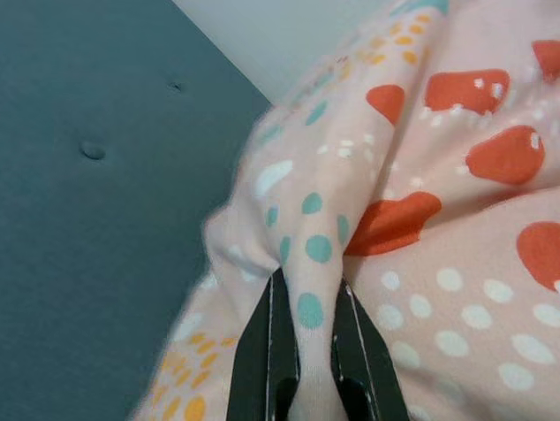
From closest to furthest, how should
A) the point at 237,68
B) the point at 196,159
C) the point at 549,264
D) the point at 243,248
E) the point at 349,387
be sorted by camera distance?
the point at 349,387 → the point at 549,264 → the point at 243,248 → the point at 196,159 → the point at 237,68

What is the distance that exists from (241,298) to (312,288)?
2.43 inches

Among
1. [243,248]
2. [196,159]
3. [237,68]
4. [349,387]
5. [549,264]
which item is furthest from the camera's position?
[237,68]

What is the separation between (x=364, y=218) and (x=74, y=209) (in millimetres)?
267

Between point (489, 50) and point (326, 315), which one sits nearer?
point (326, 315)

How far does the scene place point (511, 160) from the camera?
11.1 cm

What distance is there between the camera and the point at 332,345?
7.5 centimetres

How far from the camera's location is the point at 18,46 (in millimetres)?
332

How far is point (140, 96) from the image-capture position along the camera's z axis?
1.353 ft

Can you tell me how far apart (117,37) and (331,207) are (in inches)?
17.98

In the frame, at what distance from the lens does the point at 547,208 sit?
10.1 centimetres

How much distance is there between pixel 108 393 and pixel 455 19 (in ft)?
0.965

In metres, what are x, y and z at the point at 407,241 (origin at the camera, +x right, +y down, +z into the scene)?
(0.038, 0.009, 0.106)

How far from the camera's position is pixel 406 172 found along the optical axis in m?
0.113

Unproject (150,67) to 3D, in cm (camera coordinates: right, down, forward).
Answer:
(-16.4, -18.1, 45.3)

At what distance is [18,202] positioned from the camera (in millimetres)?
265

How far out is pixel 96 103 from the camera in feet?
1.190

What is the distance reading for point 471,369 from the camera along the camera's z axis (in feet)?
0.266

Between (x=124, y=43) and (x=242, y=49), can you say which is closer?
(x=124, y=43)

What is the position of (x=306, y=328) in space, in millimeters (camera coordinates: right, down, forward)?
(6, 25, 75)

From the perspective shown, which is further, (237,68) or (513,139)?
(237,68)

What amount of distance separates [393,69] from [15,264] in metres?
0.264

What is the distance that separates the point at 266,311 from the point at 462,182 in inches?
2.84
